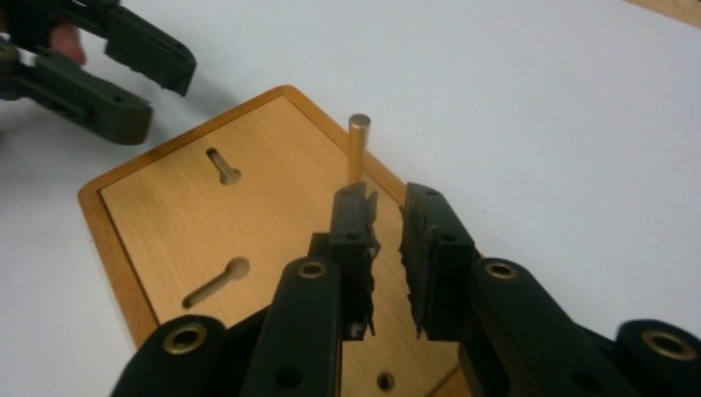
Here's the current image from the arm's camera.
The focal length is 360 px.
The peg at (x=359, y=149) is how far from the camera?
127 mm
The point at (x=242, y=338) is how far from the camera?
63 mm
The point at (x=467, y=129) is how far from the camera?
208 mm
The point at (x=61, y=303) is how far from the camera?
157 mm
